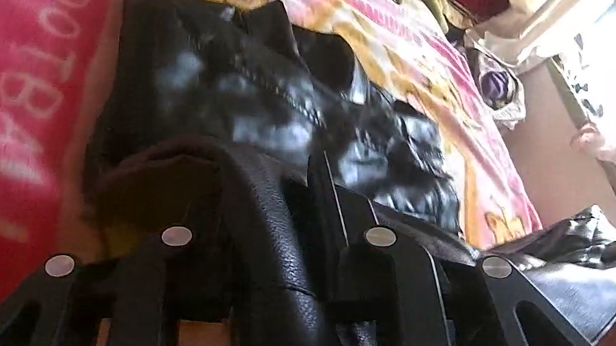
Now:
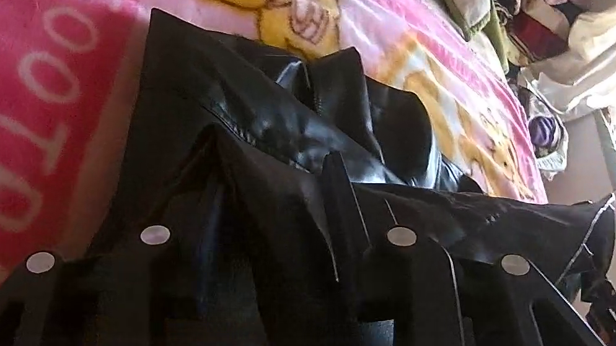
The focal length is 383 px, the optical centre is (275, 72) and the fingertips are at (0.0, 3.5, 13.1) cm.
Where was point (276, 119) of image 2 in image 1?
[218, 35]
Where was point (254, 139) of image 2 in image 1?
[202, 46]
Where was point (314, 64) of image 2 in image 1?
[247, 14]
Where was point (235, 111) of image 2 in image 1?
[190, 30]
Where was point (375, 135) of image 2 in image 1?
[302, 56]
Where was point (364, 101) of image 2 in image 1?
[290, 33]
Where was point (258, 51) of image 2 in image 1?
[201, 1]
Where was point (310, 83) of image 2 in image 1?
[244, 23]
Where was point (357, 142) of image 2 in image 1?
[284, 56]
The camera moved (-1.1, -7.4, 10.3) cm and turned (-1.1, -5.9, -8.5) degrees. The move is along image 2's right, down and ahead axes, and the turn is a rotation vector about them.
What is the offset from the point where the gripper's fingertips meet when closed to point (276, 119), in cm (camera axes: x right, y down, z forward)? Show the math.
Match in image 1: (218, 35)
Lens distortion: small
Without the rotation = (218, 35) rotated by (1.1, 5.9, 8.5) degrees = (264, 23)
Disparity in y = 23 − 119 = -96 px
Pixels from centre = 23 − 72 = -49 px
Depth = (focal length × move down − pixels from centre × move ahead) ÷ disparity = (383 × (-7.4) − (-49) × 10.3) ÷ (-96) = (-2834.2 − (-504.7)) ÷ (-96) = -2329.5 ÷ (-96) = 24.3 cm
Right of the camera = (x − centre x) × depth ÷ focal length = (276 − 275) × 24.3 ÷ 383 = 0.1 cm
Down from the camera = (y − centre y) × depth ÷ focal length = (119 − 72) × 24.3 ÷ 383 = 3.0 cm
Offset = (right, down, depth) − fingertips = (0.1, 3.0, 24.3) − (0.0, 3.5, 13.1) = (0.1, -0.5, 11.2) cm
Between the fingers? no
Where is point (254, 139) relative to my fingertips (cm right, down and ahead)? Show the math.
Match in image 1: (202, 46)
Lens distortion: small
Without the rotation = (202, 46) rotated by (1.1, 5.9, 8.5) degrees = (247, 32)
Disparity in y = 32 − 139 = -107 px
Pixels from centre = 32 − 72 = -40 px
Depth = (focal length × move down − pixels from centre × move ahead) ÷ disparity = (383 × (-7.4) − (-40) × 10.3) ÷ (-107) = (-2834.2 − (-412)) ÷ (-107) = -2422.2 ÷ (-107) = 22.6 cm
Right of the camera = (x − centre x) × depth ÷ focal length = (254 − 275) × 22.6 ÷ 383 = -1.2 cm
Down from the camera = (y − centre y) × depth ÷ focal length = (139 − 72) × 22.6 ÷ 383 = 4.0 cm
Offset = (right, down, depth) − fingertips = (-1.2, 4.0, 22.6) − (0.0, 3.5, 13.1) = (-1.2, 0.5, 9.5) cm
Between the fingers? no
